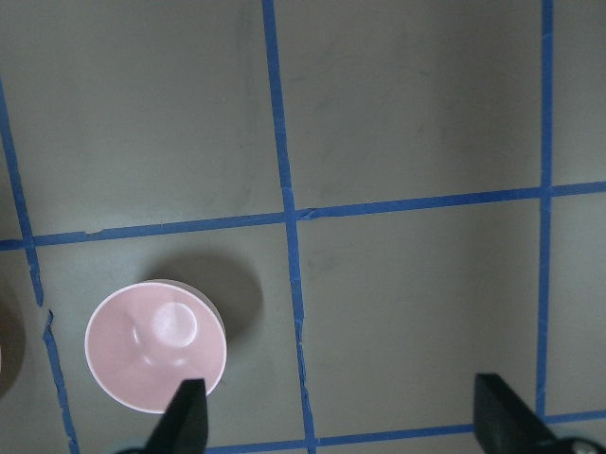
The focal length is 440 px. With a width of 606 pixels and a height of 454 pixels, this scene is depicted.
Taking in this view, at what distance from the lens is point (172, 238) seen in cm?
40.9

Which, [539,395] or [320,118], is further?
[539,395]

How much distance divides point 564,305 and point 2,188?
54.0 cm

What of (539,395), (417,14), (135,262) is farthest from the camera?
(539,395)

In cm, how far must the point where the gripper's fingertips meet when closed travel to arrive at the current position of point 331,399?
30.7

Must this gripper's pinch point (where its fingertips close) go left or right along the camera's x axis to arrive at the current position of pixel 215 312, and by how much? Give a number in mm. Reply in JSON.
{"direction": "left", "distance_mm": 88}

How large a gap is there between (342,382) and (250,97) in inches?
11.32

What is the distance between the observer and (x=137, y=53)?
1.230 feet

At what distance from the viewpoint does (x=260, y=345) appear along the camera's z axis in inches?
17.00

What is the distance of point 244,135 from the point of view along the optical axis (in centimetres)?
39.0

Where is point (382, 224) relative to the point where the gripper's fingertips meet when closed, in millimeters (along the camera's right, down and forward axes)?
(60, -61, 248)

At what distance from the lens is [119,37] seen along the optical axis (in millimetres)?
372

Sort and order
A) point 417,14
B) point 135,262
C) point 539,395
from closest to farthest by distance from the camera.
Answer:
point 417,14, point 135,262, point 539,395

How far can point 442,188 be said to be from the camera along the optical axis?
1.319ft

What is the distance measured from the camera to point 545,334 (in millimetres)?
433

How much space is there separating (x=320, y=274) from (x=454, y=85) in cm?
20.7

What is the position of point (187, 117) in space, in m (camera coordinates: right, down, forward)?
(-0.103, -0.098, 0.387)

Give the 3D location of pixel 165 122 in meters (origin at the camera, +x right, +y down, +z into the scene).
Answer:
(-0.122, -0.094, 0.387)

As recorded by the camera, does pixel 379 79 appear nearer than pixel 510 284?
Yes

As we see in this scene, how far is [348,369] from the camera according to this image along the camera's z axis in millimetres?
438

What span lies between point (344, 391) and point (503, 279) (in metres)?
0.19

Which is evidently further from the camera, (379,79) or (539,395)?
(539,395)

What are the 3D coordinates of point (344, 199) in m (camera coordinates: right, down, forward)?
(0.036, -0.027, 0.403)

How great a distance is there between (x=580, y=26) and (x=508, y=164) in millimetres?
129

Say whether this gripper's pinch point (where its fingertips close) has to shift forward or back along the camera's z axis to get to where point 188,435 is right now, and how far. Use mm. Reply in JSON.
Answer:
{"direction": "back", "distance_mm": 37}

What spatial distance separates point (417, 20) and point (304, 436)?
0.41 m

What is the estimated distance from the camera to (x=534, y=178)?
0.40 m
